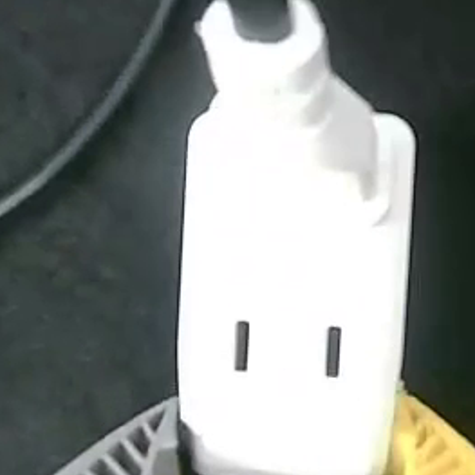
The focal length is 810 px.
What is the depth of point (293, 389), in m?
0.116
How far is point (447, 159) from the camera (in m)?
0.135
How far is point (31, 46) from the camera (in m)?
0.147
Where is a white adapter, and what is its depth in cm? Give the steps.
Position in the image: (327, 239)
Edge pixels: (183, 256), (407, 267)
Size in pixels = √((407 − 183)² + (267 − 256)²) = 224 px
Real size ≈ 3.2 cm
Distance = focal length × real size / size in pixels = 810 × 3.2 / 224 = 11.6 cm
